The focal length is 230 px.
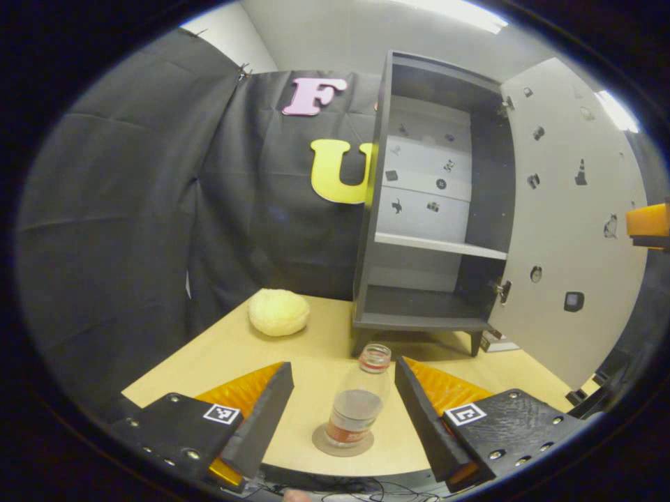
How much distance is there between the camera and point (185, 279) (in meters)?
0.85

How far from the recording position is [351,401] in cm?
19.0

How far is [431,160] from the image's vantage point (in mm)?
704

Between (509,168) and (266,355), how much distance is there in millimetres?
872

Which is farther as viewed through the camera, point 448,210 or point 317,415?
point 448,210

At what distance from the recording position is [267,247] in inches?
35.95

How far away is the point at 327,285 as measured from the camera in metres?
0.92

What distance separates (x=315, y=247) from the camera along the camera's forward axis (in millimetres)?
893

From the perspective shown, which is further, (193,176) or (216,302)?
(216,302)

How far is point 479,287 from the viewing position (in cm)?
57.0

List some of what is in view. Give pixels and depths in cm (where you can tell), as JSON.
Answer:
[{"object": "dark cabinet", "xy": [429, 209], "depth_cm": 73.3}, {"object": "yellow bun-like ball", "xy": [278, 313], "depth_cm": 56.8}, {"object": "wooden table", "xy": [226, 348], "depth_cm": 47.6}, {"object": "round coaster", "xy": [356, 448]}, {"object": "clear bottle", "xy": [356, 408]}]

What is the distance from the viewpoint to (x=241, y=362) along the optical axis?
43.6 centimetres

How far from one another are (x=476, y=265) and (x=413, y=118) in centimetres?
66.2

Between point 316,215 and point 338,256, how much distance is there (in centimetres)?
21.0

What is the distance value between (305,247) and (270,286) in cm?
25.6

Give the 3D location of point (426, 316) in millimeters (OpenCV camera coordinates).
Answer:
(240, 196, 531)

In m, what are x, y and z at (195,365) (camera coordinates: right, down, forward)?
(-0.327, 0.295, 0.373)

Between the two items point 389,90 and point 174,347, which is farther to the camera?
point 174,347
